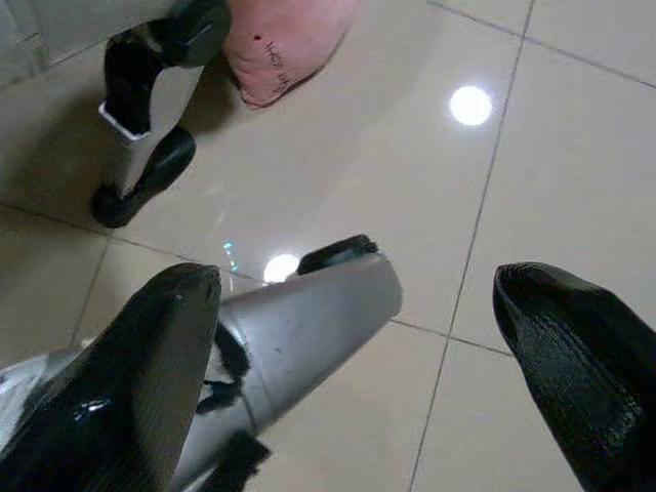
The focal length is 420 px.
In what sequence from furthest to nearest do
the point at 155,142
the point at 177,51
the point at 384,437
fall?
the point at 384,437
the point at 155,142
the point at 177,51

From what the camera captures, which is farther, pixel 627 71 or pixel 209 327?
pixel 627 71

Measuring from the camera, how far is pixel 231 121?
2.146ft

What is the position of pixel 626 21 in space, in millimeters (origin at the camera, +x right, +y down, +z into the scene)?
(561, -413, 784)

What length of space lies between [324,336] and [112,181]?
477 millimetres

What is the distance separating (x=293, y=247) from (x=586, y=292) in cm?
58.4

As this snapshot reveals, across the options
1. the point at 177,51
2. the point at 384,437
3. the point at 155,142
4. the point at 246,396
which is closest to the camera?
the point at 246,396

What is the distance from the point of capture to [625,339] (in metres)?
0.065

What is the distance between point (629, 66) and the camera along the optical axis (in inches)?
30.68

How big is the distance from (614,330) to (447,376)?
25.64 inches

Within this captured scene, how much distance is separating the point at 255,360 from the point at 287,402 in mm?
30

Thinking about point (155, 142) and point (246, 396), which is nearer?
point (246, 396)

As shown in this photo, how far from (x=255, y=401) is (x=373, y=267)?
0.515ft

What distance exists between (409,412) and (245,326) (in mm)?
542

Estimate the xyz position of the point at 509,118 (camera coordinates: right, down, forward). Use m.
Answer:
(0.319, -0.215, 0.727)

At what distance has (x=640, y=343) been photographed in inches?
2.53

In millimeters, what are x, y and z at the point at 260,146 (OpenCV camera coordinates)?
(-105, -150, 657)

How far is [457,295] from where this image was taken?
0.683 meters

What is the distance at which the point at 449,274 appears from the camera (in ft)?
2.245

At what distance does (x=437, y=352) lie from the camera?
670mm

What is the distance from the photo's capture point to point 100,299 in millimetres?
604

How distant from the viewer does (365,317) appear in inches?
10.81

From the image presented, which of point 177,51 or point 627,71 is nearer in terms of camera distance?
point 177,51
